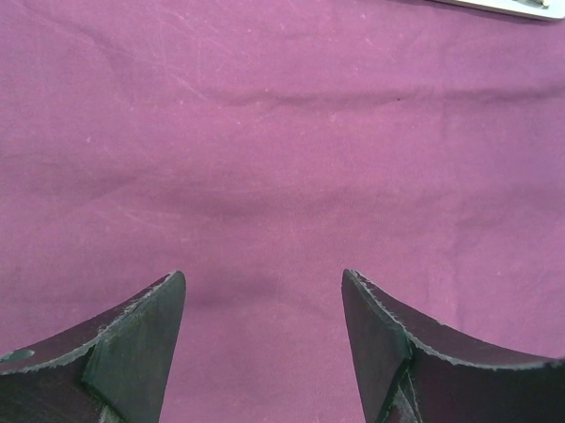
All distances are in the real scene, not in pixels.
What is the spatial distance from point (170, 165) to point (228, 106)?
0.050 m

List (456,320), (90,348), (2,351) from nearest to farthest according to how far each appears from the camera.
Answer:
(90,348), (2,351), (456,320)

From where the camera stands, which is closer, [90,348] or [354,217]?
[90,348]

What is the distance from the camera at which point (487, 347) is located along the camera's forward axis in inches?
2.88

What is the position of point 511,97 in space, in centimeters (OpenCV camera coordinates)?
(17.5, -8.7, 27.6)

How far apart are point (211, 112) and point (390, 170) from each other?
4.86 inches

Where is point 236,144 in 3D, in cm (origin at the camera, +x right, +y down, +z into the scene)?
(-2.8, -4.1, 22.4)

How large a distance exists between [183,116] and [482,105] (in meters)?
0.214

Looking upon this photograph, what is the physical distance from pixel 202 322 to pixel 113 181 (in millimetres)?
97

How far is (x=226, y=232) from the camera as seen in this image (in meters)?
0.224

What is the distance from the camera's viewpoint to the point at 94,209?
0.675ft

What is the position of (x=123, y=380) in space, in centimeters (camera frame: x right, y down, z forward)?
(-3.9, 4.1, 8.8)

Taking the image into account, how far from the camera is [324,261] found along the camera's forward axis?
0.783 feet

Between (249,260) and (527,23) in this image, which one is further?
(527,23)

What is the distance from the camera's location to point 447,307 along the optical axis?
261mm

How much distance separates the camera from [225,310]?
223mm

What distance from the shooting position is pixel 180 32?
218 millimetres

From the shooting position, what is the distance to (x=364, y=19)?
24.7 centimetres

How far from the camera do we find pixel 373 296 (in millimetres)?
110

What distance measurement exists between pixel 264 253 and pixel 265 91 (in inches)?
3.97

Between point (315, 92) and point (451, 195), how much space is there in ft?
0.399

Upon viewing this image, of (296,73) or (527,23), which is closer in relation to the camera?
(296,73)

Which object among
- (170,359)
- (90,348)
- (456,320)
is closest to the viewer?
(90,348)
